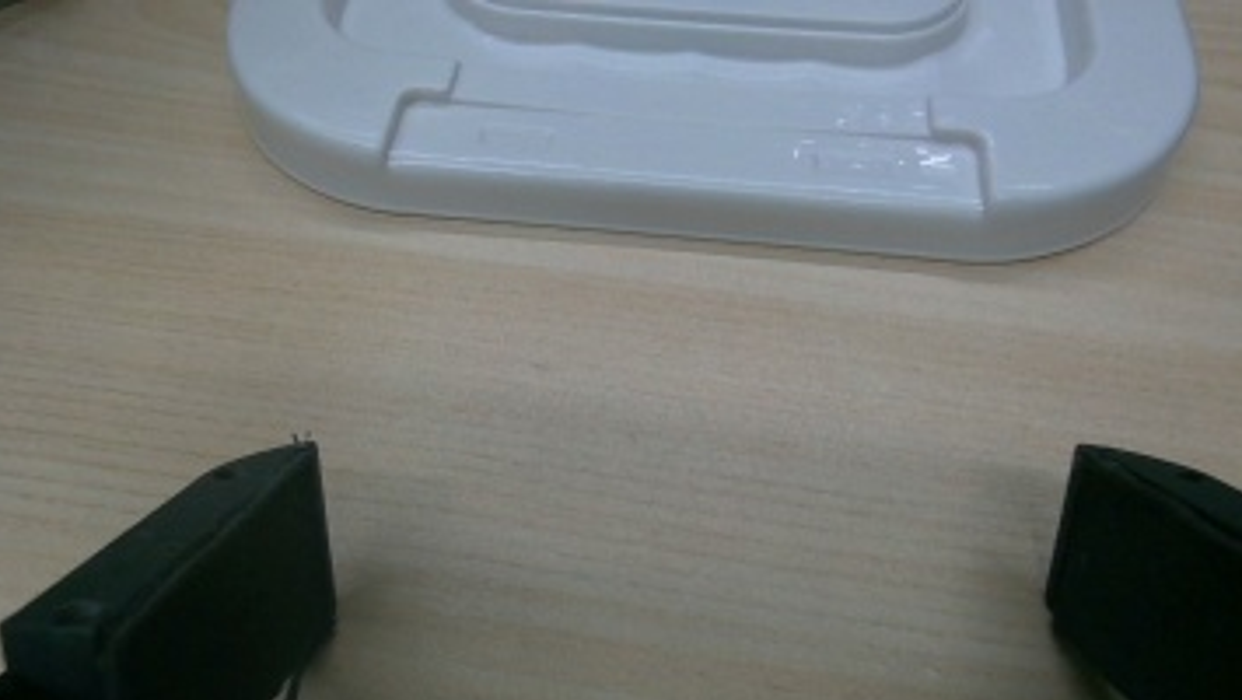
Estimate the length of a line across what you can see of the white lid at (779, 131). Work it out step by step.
Actual size: about 15.1 cm
Edges: (257, 131), (1184, 131)
Apparent size = 1184 - 257 = 927 px
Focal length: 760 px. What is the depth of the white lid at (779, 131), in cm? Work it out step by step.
Distance from the camera = focal length * actual size / apparent size = 760 * 15.1 / 927 = 12.4 cm
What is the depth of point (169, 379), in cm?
11.5
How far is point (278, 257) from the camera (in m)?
0.126
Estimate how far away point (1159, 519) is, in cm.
6.9
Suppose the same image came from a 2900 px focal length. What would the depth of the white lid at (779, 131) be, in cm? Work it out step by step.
Distance from the camera = focal length * actual size / apparent size = 2900 * 15.1 / 927 = 47.2 cm
